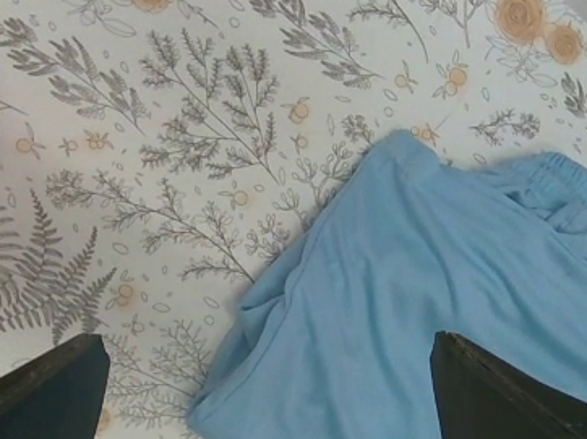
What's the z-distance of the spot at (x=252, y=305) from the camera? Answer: 392 millimetres
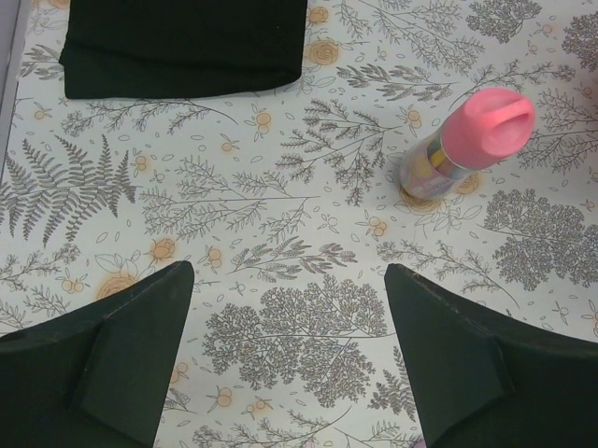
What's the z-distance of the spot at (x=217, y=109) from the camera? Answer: 338 millimetres
